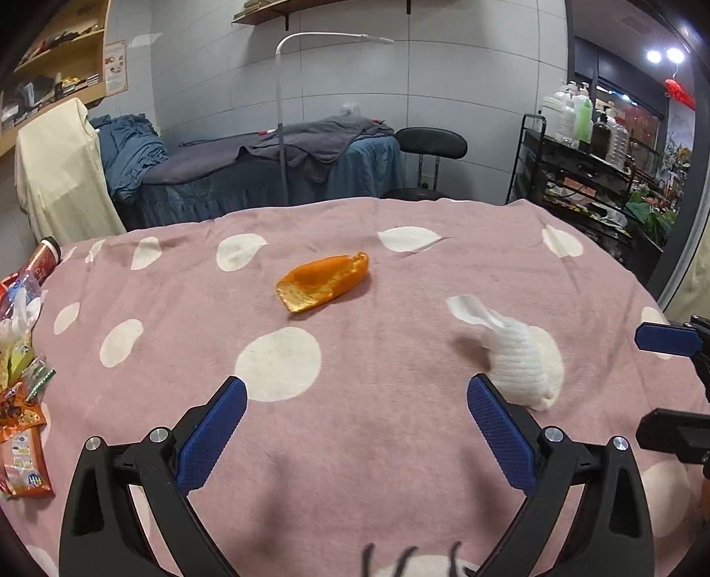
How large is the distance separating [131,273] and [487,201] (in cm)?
137.9

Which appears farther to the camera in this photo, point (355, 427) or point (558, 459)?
point (355, 427)

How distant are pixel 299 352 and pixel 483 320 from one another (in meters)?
0.130

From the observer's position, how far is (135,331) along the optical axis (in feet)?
0.760

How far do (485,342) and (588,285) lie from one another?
0.603 ft

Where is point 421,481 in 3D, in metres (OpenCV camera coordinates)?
(0.035, 0.102, 0.117)

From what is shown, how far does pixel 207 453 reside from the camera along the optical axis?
69 millimetres

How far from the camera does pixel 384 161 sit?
3.131 feet

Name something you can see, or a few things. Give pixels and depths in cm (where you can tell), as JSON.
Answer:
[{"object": "orange wrapper", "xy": [323, 286], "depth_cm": 23.0}, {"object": "bottle", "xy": [43, 260]}]

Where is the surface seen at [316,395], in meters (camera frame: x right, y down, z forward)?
(-0.025, 0.069, 0.169)

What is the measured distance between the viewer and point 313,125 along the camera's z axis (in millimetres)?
819

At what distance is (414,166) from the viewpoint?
1.230 meters

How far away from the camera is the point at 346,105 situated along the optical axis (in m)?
1.207

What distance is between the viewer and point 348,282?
235 mm

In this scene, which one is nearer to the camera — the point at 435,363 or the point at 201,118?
the point at 435,363

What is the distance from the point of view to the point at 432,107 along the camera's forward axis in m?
1.050

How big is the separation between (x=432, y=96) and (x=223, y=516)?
1.436 m
